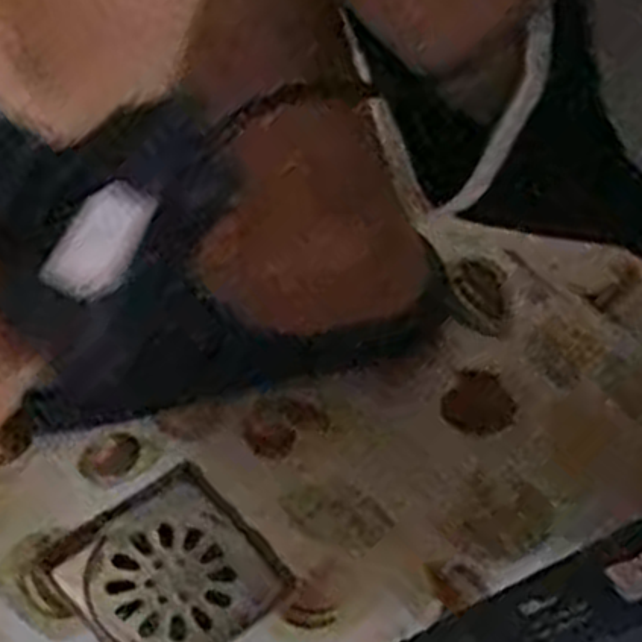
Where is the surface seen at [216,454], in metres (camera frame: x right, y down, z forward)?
(-0.057, 0.072, 0.648)

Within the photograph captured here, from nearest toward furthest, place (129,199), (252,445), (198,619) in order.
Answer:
(129,199) < (198,619) < (252,445)

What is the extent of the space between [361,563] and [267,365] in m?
0.125

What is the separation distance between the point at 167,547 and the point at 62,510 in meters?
0.058

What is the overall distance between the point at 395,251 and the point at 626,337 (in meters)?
0.141

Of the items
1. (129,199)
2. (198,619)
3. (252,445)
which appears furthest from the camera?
(252,445)

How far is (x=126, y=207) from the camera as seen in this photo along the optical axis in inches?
11.55

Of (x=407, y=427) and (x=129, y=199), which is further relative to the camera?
(x=407, y=427)

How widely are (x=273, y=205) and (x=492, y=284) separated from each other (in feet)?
0.445

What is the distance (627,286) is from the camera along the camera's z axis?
0.719 meters

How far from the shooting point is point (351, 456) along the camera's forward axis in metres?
0.664

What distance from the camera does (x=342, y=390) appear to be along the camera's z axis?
678mm

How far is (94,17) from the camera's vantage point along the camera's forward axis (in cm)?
29.4

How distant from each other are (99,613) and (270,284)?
209mm

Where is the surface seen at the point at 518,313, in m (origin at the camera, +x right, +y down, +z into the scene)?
(0.113, -0.004, 0.710)

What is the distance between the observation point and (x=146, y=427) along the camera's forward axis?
0.640 m

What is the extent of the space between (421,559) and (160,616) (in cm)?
13.8

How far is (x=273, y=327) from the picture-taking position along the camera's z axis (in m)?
0.682

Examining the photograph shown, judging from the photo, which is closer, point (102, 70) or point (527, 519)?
point (102, 70)

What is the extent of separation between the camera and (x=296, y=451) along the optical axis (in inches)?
25.95

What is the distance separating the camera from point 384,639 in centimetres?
58.8

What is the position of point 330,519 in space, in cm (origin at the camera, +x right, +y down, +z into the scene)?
(0.5, 10.6, 64.1)
